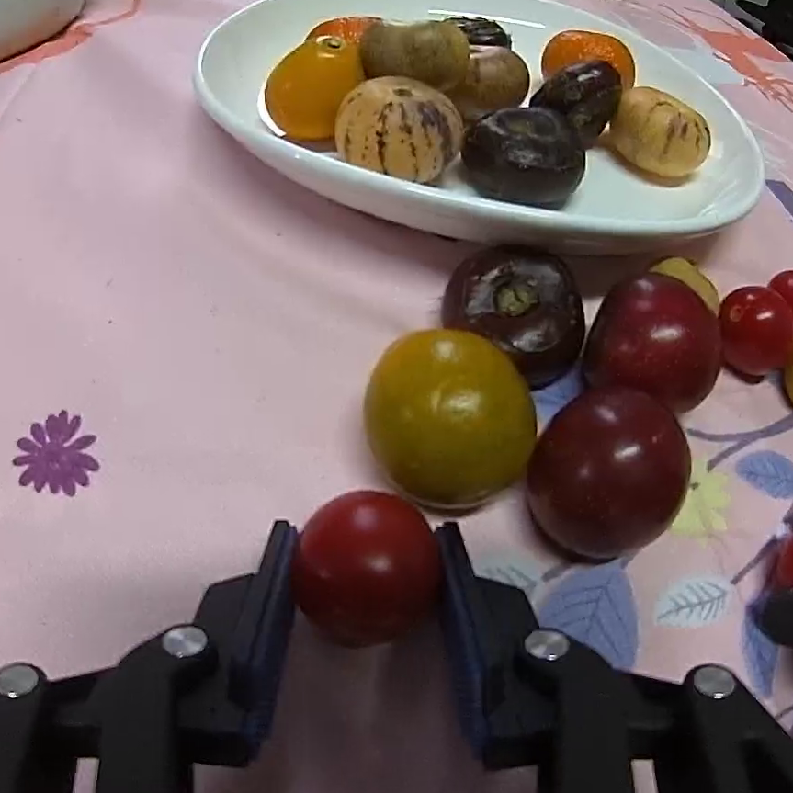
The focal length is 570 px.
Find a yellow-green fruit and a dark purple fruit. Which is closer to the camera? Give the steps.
Yellow-green fruit: pixel (448, 414), depth ≈ 11.3 cm
Dark purple fruit: pixel (515, 311), depth ≈ 14.8 cm
Comparison: 11.3 < 14.8
Answer: yellow-green fruit
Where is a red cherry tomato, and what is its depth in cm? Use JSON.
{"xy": [368, 580], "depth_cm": 10.1}
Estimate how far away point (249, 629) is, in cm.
8.3
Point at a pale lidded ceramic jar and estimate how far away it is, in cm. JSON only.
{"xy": [1, 4], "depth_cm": 25.9}
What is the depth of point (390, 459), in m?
0.12
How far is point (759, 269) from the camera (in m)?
0.19
